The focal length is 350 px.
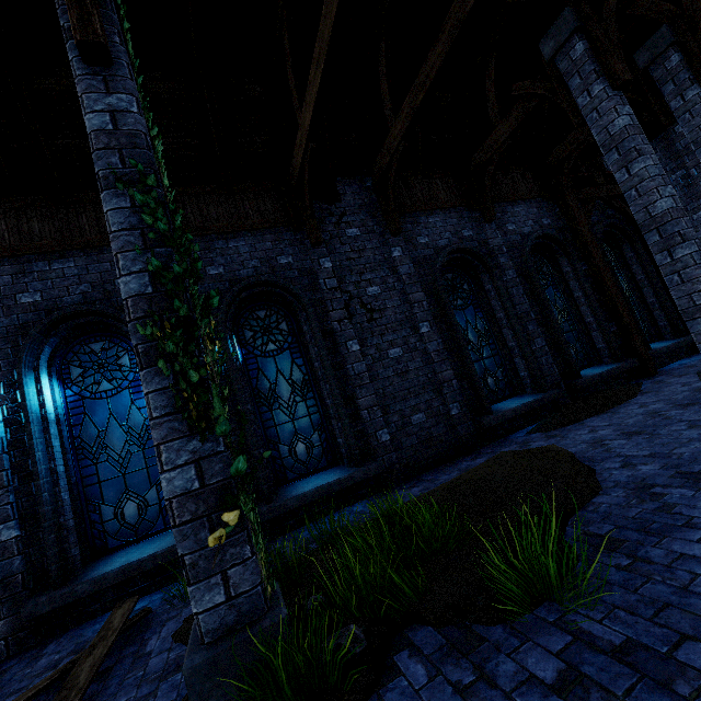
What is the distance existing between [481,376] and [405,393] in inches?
95.2

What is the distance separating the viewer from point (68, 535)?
5.20 m

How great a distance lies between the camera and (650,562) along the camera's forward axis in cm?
252

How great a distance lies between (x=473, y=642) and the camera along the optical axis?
2.32 metres

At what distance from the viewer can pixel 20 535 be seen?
16.7 feet

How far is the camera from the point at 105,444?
602 centimetres

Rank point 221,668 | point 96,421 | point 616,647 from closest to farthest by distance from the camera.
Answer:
point 616,647
point 221,668
point 96,421

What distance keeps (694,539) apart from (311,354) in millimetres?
5857

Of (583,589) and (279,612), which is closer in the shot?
(583,589)

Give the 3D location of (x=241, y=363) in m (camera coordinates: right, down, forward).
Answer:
(-2.06, 0.24, 6.63)

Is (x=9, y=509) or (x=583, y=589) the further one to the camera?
(x=9, y=509)

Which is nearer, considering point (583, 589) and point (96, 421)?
point (583, 589)

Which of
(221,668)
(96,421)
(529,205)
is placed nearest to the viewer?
(221,668)

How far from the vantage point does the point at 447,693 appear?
6.57 ft

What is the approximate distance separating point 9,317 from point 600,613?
8269 mm

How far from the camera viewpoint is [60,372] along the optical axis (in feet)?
20.0

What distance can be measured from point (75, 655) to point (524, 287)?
1089 centimetres

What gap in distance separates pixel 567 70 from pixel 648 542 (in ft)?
26.1

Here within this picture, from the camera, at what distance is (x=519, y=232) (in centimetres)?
993

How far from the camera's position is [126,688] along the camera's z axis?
310 centimetres

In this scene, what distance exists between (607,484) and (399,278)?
565 cm

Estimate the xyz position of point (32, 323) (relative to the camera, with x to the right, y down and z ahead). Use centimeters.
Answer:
(-526, -44, 580)

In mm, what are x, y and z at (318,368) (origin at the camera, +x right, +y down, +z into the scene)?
(-650, 364, 7055)
